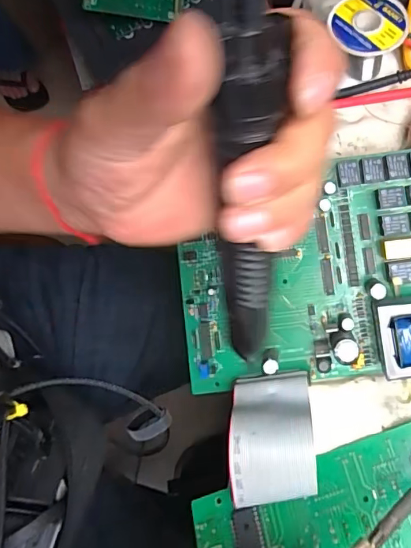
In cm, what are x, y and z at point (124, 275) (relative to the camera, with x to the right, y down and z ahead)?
(-8.0, -0.7, 51.4)

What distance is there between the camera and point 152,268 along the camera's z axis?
518 millimetres

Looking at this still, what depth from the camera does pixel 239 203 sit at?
16.0 centimetres

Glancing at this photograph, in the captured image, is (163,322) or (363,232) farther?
(163,322)

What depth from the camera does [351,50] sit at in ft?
1.039

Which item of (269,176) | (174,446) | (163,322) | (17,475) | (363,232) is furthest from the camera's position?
(174,446)

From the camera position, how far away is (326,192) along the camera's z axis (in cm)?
31.5

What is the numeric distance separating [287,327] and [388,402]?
0.088m

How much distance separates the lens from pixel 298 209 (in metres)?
0.168

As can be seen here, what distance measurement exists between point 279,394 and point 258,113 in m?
0.228

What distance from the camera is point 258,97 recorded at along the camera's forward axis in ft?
0.466

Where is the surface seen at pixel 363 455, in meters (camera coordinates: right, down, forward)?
(0.110, 0.117, 0.326)

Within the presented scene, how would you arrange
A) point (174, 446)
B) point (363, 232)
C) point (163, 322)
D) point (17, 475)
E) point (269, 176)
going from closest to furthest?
point (269, 176)
point (363, 232)
point (17, 475)
point (163, 322)
point (174, 446)

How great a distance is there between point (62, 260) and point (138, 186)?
364 mm

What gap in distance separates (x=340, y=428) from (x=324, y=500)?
0.043 metres

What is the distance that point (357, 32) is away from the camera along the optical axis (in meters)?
0.317

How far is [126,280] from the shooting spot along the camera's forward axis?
0.512 meters

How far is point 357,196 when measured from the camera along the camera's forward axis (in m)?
0.325

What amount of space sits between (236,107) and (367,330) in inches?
9.61

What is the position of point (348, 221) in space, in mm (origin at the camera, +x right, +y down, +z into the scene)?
(109, -41, 329)

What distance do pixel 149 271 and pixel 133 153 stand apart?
364 millimetres

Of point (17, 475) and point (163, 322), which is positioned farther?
point (163, 322)
